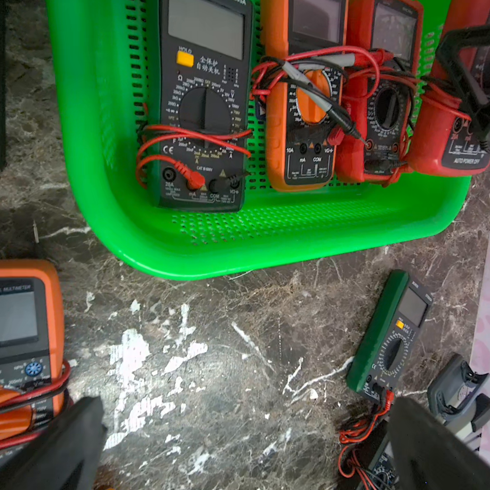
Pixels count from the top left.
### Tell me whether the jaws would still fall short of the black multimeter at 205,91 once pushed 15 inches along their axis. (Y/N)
N

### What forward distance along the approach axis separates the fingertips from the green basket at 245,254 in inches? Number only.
4.4

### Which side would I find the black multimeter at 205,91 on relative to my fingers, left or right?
left

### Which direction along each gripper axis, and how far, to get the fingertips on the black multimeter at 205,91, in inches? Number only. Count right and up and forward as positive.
(-1.2, 3.2, 7.5)

